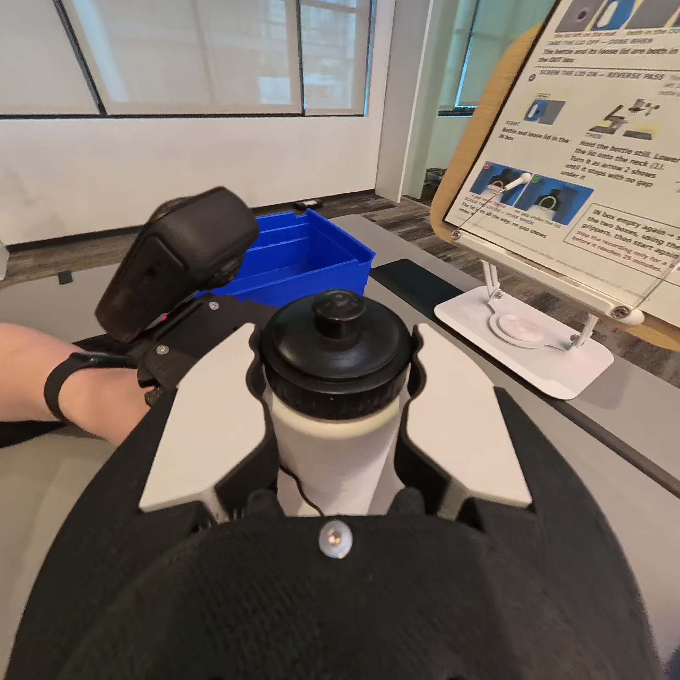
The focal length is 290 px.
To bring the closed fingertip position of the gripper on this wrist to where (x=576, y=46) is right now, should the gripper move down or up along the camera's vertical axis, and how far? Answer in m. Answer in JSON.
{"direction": "up", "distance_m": 0.287}

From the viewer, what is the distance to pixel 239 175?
2.564m

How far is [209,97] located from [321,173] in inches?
44.26

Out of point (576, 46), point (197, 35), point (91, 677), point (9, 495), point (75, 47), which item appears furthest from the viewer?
point (197, 35)

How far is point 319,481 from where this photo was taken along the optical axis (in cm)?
14.6

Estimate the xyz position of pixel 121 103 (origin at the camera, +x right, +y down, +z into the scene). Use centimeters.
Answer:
(-150.9, -163.1, 196.9)

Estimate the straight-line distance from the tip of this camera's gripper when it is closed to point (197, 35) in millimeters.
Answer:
2993

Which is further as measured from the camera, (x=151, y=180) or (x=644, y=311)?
(x=151, y=180)

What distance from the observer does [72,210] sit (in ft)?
6.809

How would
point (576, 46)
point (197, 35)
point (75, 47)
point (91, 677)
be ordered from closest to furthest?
point (91, 677) < point (576, 46) < point (75, 47) < point (197, 35)

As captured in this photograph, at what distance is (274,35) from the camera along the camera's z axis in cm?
222.9

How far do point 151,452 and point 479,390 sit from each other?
0.303ft

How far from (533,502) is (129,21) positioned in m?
3.017

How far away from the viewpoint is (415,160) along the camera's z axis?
10.680 ft

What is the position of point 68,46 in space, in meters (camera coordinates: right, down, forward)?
(-1.634, -1.770, 1.719)

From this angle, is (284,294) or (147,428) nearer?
(147,428)

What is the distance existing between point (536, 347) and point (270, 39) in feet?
10.107

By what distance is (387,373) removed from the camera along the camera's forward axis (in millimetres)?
112

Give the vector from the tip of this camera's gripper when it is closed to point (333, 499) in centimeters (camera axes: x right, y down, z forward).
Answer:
(-0.2, 9.6, 1.4)

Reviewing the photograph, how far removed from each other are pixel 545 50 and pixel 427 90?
340.6 cm

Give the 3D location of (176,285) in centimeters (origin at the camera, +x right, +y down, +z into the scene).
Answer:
(-6.1, -2.0, 10.7)

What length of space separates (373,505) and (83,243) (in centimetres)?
290.2

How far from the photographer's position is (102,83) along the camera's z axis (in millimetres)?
1874

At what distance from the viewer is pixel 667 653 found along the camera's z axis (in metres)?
0.201

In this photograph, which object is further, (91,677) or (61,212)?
(61,212)

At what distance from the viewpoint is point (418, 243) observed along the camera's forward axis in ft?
8.044

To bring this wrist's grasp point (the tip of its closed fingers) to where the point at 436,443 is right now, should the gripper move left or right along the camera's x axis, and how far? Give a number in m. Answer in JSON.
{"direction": "right", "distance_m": 0.026}
